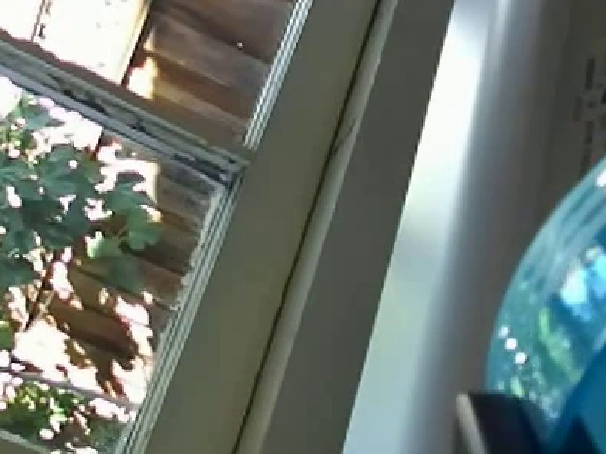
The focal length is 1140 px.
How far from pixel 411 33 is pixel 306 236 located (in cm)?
17.7

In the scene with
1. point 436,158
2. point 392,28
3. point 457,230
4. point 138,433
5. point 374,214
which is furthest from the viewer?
point 392,28

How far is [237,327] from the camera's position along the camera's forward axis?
2.141 feet

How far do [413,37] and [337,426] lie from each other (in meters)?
0.303

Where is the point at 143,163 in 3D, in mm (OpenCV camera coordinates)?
(-100, -39, 718)

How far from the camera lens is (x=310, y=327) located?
0.635 meters

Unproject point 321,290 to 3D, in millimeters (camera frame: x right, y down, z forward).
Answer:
(11, 37, 651)

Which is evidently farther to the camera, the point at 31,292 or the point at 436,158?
the point at 31,292

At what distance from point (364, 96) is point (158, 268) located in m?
0.178

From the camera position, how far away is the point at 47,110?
0.709m

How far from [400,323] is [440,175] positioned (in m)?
0.073

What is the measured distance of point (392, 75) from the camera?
0.765 m

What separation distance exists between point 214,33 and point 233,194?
0.480ft

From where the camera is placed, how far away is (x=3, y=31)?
709mm

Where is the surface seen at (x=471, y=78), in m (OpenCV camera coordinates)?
(0.071, -0.062, 0.487)

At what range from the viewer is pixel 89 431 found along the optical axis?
61.2cm

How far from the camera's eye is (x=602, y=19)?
0.485 meters

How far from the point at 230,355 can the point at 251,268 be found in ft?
0.200

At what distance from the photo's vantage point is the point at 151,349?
25.78 inches

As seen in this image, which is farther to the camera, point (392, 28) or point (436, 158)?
point (392, 28)

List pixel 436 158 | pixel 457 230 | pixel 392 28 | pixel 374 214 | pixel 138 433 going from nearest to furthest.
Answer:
1. pixel 457 230
2. pixel 436 158
3. pixel 138 433
4. pixel 374 214
5. pixel 392 28

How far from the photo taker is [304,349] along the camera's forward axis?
0.627 metres
